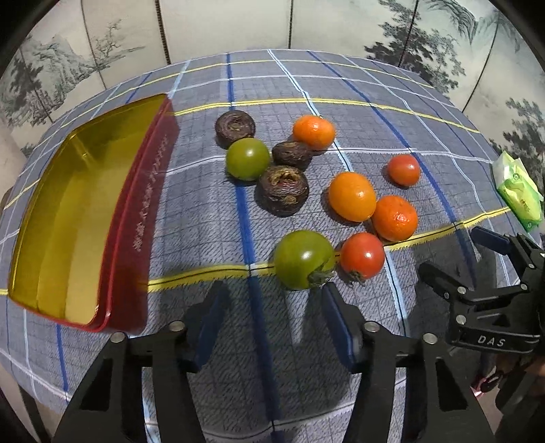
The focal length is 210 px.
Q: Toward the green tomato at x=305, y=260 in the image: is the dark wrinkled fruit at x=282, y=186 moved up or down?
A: down
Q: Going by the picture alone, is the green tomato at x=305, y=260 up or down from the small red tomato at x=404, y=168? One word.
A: down
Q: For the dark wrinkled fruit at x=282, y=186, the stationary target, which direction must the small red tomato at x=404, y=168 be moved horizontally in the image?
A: left
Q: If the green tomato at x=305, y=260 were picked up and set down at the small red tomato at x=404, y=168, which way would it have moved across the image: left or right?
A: right
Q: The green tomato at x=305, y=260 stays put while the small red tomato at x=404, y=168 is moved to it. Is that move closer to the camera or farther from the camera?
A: closer
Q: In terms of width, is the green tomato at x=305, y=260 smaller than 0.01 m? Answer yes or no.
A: no
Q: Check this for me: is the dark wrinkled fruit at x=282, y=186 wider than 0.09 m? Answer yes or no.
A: no
